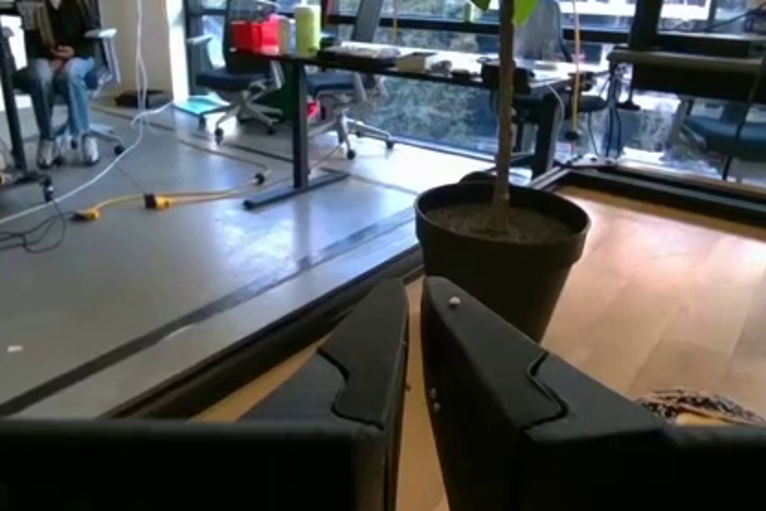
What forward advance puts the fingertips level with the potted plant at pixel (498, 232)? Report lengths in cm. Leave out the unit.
25.7
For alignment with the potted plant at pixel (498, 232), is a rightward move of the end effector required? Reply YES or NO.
YES.
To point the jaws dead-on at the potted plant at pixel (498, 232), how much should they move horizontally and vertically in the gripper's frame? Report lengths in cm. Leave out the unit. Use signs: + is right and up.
[7.8, -9.3]
